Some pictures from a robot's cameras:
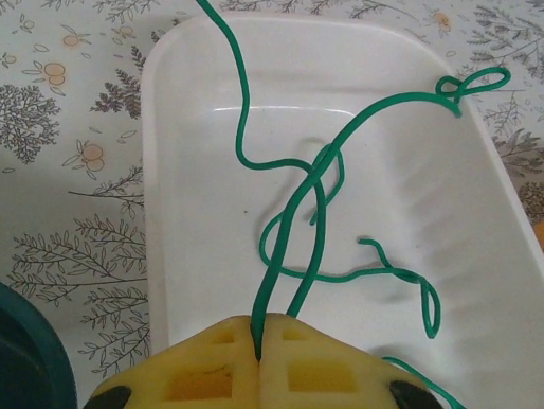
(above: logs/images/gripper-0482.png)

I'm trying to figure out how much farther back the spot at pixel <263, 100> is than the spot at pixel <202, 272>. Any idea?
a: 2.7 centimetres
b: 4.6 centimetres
b
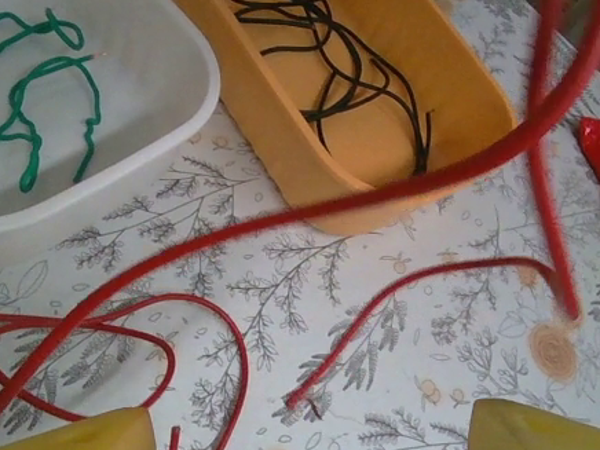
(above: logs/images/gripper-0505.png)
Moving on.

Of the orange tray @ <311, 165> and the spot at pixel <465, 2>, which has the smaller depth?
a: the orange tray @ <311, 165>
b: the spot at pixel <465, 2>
a
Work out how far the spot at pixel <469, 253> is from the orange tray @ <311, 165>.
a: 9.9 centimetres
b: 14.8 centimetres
b
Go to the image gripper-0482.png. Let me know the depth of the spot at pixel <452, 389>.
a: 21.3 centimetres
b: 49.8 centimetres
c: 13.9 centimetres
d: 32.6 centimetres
a
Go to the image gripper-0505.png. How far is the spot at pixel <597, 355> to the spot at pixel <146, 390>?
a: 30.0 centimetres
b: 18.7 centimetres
a
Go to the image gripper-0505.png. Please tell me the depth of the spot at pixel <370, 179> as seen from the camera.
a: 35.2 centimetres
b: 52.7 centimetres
a
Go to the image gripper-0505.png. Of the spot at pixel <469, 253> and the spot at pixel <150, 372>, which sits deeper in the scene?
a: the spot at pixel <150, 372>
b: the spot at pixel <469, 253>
b
